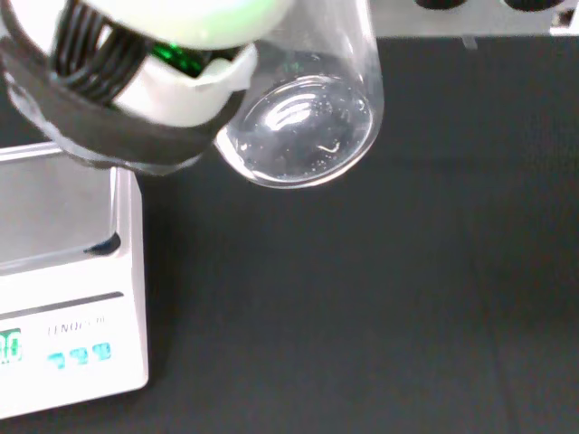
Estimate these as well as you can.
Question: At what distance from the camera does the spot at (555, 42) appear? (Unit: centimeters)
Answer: 82.4 cm

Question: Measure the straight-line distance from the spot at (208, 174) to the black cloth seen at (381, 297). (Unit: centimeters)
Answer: 24.7 cm

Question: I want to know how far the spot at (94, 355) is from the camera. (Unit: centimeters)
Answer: 42.0 cm

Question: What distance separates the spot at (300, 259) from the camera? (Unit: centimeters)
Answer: 51.9 cm

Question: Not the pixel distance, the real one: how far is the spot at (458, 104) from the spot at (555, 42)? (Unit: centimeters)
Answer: 24.2 cm

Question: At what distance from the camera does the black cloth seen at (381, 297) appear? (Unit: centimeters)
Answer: 48.4 cm

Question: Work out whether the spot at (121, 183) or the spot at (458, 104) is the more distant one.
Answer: the spot at (458, 104)

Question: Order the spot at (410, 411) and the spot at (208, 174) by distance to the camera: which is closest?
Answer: the spot at (410, 411)

